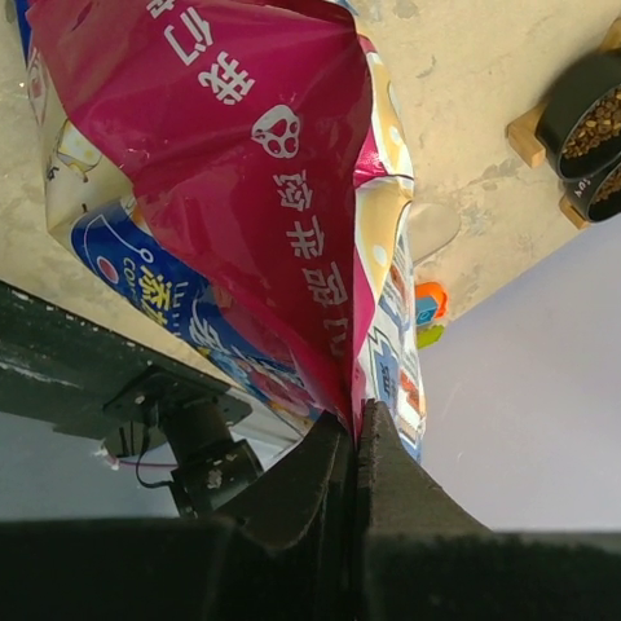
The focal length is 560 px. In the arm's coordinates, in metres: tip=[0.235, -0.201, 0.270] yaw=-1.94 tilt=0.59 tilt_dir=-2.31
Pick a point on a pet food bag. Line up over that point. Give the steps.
Pet food bag: pixel (227, 164)
Where the gripper would land: above the picture
Gap right in the picture ≈ 0.001 m
Gap up in the picture ≈ 0.026 m, ignoring height (the point only appears below the landing spot because of the viewpoint)
Picture right, in the arm's axes = (cos(yaw), sin(yaw)) = (cos(-1.94), sin(-1.94)) = (-0.361, -0.933)
Picture up, in the arm's axes = (-sin(yaw), cos(yaw)) = (0.933, -0.361)
Move = gap right × picture right + gap up × picture up = 0.001 × (-0.361, -0.933) + 0.026 × (0.933, -0.361) = (0.024, -0.010) m
Goal = tip + move = (0.235, -0.201) + (0.024, -0.010) = (0.259, -0.211) m
Distance to move = √(0.024² + (-0.010)²) = 0.026 m
Already lined up (within 0.02 m)? 0.026 ≥ 0.02, so no
